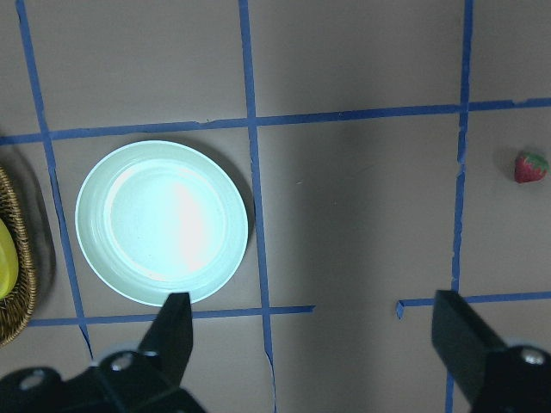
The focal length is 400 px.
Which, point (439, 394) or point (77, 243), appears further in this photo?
point (439, 394)

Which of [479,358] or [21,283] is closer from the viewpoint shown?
[479,358]

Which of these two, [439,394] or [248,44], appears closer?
[248,44]

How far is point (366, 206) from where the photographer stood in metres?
0.476

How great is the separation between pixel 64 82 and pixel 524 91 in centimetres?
50.8

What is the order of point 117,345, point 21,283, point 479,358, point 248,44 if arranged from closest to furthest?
point 479,358, point 248,44, point 21,283, point 117,345

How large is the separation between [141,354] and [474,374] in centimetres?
9.2

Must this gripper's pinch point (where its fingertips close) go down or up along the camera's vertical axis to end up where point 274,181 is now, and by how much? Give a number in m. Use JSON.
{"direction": "up", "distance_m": 0.066}

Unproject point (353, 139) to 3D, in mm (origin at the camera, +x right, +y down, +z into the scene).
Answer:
(80, -74, 457)

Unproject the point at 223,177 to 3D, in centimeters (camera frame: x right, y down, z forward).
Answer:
(-6.6, -3.0, 45.3)

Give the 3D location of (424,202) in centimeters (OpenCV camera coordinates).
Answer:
(16.7, -0.2, 47.5)

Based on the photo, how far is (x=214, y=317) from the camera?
51.4cm

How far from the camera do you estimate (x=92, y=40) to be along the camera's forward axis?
0.431 meters

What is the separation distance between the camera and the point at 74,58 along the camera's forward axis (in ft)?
1.429

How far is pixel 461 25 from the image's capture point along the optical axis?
0.427 metres

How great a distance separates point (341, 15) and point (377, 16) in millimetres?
38

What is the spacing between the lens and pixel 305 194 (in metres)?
0.473

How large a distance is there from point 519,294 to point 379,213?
21.2 cm

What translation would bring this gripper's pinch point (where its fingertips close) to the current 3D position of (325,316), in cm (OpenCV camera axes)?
(4.4, 10.3, 35.4)

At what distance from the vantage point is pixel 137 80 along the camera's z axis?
1.448 feet

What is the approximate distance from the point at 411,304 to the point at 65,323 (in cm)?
44.3

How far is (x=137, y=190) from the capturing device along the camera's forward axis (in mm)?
467

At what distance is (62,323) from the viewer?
1.695ft

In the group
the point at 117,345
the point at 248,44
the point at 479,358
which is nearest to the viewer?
the point at 479,358

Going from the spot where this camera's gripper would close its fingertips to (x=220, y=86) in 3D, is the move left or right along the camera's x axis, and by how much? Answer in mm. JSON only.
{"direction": "left", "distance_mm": 79}

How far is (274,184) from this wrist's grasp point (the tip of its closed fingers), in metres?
0.318

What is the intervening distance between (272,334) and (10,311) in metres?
0.321
